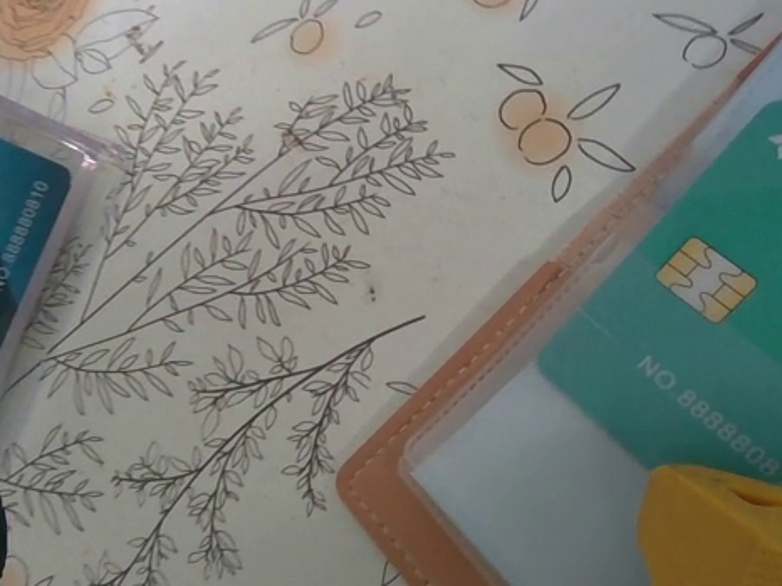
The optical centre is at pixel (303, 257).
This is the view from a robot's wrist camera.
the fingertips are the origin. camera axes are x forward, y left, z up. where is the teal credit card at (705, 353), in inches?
[0.3, -2.3, 0.8]
